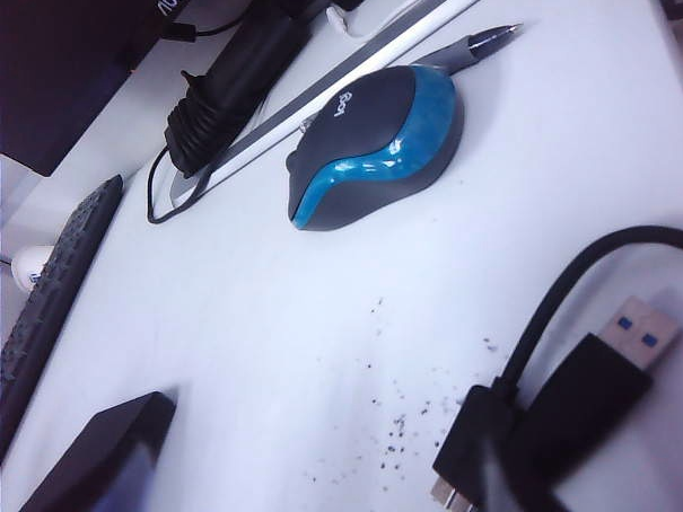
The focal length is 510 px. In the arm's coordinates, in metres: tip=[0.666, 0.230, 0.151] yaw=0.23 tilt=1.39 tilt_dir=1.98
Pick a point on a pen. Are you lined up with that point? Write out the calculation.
Pen: at (475, 45)
Going straight down, the gripper lands at: (474, 505)
Offset right in the image ≈ 0.035 m
Offset up in the image ≈ 0.165 m
Image right, in the arm's axes = (cos(yaw), sin(yaw)) = (cos(0.23), sin(0.23)) = (0.974, 0.228)
Image up, in the arm's axes = (-sin(yaw), cos(yaw)) = (-0.228, 0.974)
Move = offset right * image right + offset up * image up = 0.035 * (0.974, 0.228) + 0.165 * (-0.228, 0.974) = (-0.004, 0.169) m
Goal = tip + move = (0.666, 0.230) + (-0.004, 0.169) = (0.662, 0.399) m
Distance to move = sqrt((-0.004)^2 + 0.169^2) = 0.169 m
Lined up (within 0.02 m)? 0.169 >= 0.02, so no
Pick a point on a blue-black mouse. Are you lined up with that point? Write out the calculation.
Blue-black mouse: at (379, 139)
Going straight down, the gripper lands at: (474, 505)
Offset right in the image ≈ -0.002 m
Offset up in the image ≈ 0.118 m
Image right, in the arm's axes = (cos(yaw), sin(yaw)) = (cos(0.23), sin(0.23)) = (0.974, 0.228)
Image up, in the arm's axes = (-sin(yaw), cos(yaw)) = (-0.228, 0.974)
Move = offset right * image right + offset up * image up = -0.002 * (0.974, 0.228) + 0.118 * (-0.228, 0.974) = (-0.029, 0.114) m
Goal = tip + move = (0.666, 0.230) + (-0.029, 0.114) = (0.637, 0.344) m
Distance to move = sqrt((-0.029)^2 + 0.114^2) = 0.118 m
Lined up (within 0.02 m)? 0.118 >= 0.02, so no
